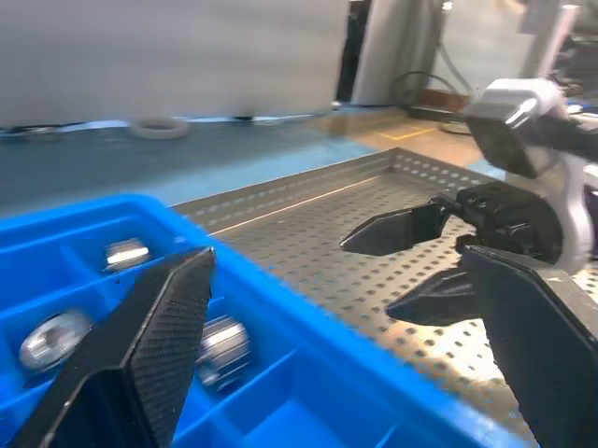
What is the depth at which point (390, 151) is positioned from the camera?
0.56m

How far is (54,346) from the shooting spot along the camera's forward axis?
0.18 metres

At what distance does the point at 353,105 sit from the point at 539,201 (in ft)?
2.92

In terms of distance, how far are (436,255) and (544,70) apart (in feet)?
2.32

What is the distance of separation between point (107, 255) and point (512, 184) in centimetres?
25.7

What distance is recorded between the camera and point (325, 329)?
17.7 centimetres

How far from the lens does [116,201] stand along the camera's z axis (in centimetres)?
26.5

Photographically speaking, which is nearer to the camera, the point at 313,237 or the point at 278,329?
the point at 278,329

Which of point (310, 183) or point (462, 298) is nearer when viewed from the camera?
point (462, 298)

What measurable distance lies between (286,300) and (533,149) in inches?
5.71

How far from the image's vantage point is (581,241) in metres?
0.18

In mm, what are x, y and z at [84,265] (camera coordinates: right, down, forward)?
(-135, 26, 227)

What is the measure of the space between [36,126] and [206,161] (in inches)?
9.99

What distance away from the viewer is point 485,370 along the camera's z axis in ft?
0.76

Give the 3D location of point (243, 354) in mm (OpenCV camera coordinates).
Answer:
(-30, 68, 193)

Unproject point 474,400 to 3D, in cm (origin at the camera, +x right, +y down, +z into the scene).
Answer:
(9.9, 10.1, 20.7)

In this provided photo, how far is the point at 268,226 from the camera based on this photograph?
0.38m

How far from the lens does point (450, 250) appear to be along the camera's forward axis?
1.232 ft

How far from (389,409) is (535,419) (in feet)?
0.30

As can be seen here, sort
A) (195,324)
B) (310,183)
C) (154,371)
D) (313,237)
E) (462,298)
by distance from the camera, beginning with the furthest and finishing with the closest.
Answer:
1. (310,183)
2. (313,237)
3. (462,298)
4. (195,324)
5. (154,371)

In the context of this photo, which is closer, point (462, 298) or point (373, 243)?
point (462, 298)

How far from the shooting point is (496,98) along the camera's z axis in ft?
0.62

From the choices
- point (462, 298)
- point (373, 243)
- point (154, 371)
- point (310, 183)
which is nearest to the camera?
point (154, 371)
